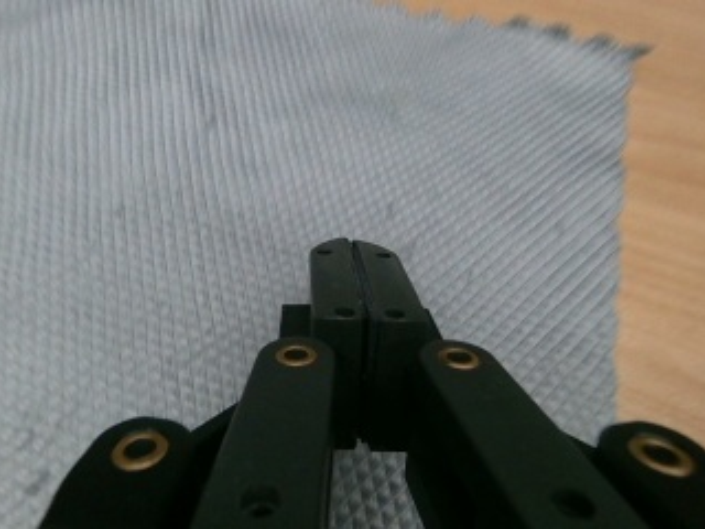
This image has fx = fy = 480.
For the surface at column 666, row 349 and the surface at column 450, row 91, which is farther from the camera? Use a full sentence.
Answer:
Checking the surface at column 666, row 349 against the surface at column 450, row 91, the farther from the camera turns out to be the surface at column 450, row 91.
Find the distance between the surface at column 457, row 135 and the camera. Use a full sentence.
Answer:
From the viewpoint of this photo, the surface at column 457, row 135 is 146 mm away.
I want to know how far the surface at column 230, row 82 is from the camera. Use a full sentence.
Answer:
Looking through the camera, the surface at column 230, row 82 is about 142 mm away.
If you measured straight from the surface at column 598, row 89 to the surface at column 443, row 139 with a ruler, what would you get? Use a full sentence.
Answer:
The straight-line distance between the surface at column 598, row 89 and the surface at column 443, row 139 is 61 mm.
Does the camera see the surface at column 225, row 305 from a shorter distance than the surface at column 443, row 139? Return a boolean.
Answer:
true
